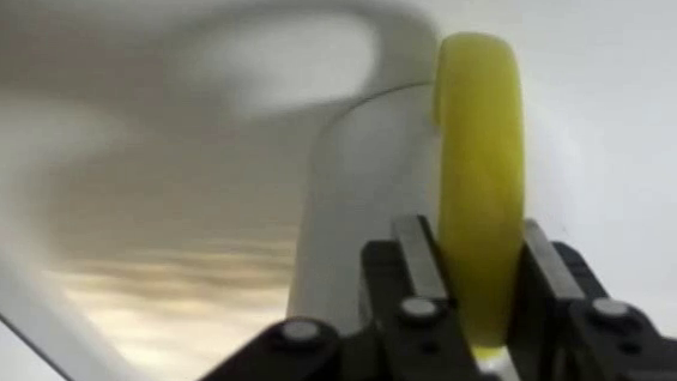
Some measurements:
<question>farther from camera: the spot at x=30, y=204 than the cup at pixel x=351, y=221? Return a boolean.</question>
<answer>True</answer>
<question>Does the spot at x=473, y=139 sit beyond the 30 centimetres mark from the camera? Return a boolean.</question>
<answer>False</answer>
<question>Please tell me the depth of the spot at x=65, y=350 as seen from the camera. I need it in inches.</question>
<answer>Looks like 13.5 inches.</answer>
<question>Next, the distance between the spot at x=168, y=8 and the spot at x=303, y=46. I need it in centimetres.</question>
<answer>~3.7 centimetres</answer>
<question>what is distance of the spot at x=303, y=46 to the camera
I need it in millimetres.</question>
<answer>216 millimetres from the camera.</answer>
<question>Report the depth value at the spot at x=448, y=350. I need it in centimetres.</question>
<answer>Around 11.7 centimetres.</answer>
